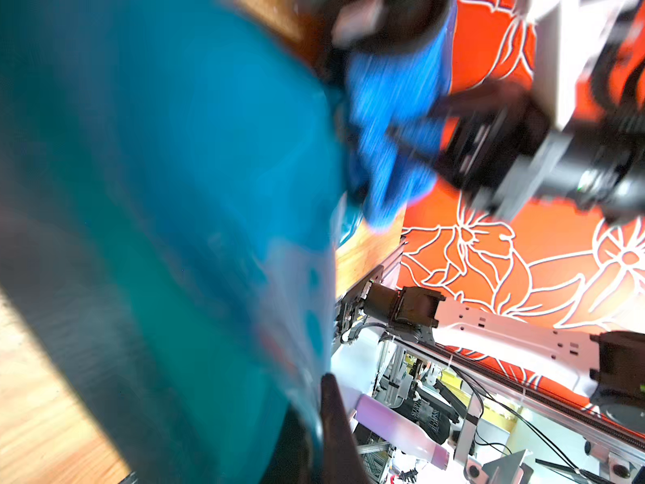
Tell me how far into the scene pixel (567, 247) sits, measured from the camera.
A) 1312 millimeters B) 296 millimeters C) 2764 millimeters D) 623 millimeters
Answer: D
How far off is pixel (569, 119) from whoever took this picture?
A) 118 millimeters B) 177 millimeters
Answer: B
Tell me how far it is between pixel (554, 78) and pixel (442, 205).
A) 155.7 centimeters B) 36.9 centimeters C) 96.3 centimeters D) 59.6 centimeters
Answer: D
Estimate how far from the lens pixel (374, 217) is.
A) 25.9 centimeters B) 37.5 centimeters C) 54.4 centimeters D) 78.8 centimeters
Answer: A
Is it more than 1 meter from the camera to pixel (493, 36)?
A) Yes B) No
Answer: B
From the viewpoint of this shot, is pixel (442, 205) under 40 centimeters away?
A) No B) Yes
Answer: A
